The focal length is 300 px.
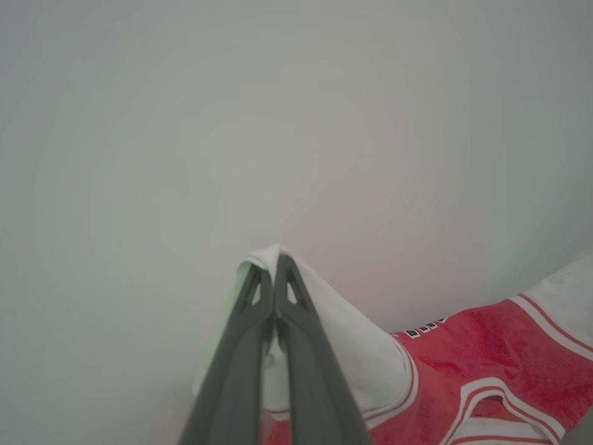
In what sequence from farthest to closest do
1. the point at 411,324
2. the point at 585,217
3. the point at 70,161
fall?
the point at 585,217
the point at 411,324
the point at 70,161

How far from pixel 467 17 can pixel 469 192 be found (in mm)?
146

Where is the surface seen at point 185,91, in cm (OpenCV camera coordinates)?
(-7.6, -9.0, 20.1)

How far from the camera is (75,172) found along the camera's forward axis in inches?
7.72

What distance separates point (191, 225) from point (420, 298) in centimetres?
21.0

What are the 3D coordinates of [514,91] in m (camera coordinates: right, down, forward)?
(0.188, -0.113, 0.264)

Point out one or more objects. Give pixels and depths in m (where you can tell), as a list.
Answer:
- pale wall [130, 155]: 0.202 m
- white sleeve [354, 347]

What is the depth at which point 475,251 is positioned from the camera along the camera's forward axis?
0.962 feet

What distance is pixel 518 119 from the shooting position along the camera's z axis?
0.865 ft

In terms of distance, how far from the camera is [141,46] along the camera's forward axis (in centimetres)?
18.7

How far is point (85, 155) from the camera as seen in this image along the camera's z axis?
195 millimetres

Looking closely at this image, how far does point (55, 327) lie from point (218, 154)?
170 mm

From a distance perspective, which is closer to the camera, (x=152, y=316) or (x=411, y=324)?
(x=152, y=316)

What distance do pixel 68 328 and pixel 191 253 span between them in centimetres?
10.0

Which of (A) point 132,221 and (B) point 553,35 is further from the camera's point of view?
(B) point 553,35

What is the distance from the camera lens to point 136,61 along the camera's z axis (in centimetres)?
18.9

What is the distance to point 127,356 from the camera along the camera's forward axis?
20.9cm

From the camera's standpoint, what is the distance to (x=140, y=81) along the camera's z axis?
0.19m
